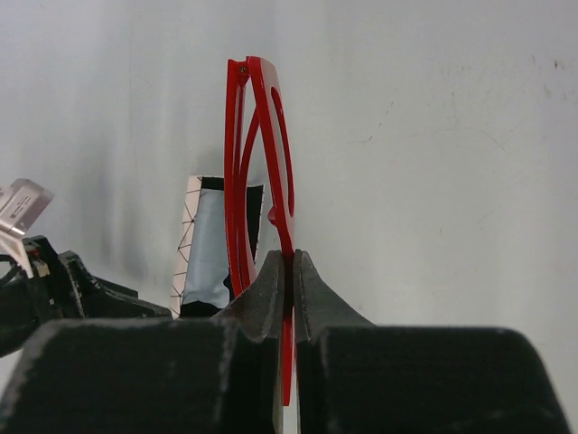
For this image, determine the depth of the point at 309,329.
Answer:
7.1 centimeters
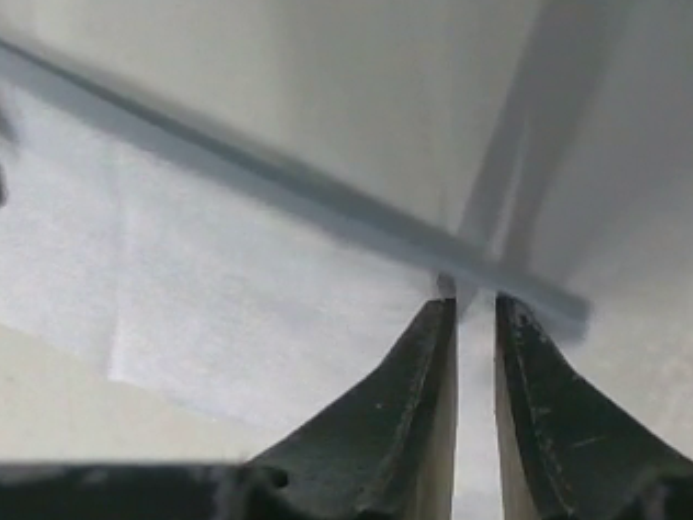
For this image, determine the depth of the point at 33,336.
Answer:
20.8 centimeters
